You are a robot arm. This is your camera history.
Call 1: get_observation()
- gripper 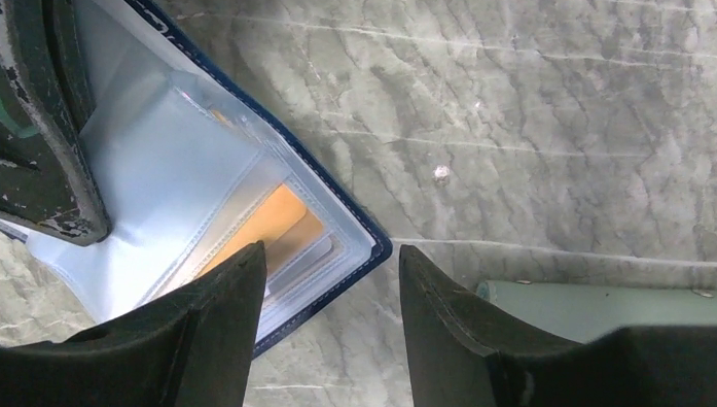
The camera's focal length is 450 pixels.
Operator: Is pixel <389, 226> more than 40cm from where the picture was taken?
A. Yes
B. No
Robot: B
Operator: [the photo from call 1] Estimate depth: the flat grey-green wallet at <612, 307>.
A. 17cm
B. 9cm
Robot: A
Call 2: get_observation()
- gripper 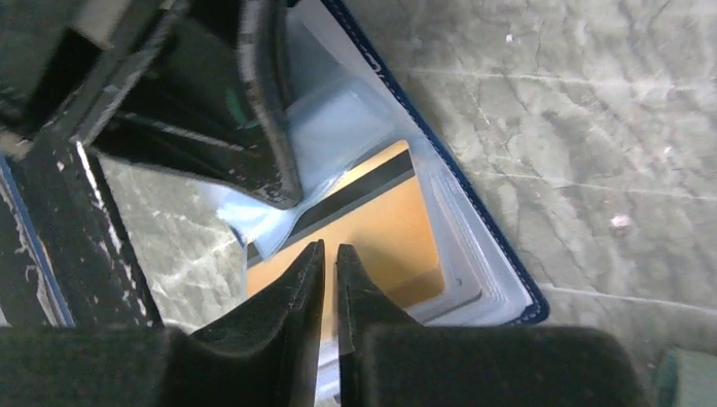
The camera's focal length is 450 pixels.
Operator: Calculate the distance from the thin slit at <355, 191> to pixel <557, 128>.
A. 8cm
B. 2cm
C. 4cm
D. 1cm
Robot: A
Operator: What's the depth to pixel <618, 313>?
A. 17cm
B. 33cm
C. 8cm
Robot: A
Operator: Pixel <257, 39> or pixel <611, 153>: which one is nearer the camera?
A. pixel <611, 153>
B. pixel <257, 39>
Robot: B
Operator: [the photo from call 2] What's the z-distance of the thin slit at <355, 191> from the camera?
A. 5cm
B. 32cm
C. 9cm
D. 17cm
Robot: D
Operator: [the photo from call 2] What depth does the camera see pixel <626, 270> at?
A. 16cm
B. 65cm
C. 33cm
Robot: A
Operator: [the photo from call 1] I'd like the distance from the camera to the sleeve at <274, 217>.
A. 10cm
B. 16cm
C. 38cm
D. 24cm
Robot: B
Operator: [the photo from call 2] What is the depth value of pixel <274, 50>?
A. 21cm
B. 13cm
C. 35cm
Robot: B
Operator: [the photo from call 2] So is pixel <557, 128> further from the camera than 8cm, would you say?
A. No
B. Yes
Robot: B
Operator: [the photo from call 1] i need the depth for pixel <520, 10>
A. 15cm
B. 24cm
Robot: A
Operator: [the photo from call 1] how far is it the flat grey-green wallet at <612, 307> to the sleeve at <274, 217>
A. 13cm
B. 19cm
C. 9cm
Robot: A
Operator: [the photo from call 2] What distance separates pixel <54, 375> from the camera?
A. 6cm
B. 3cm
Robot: B
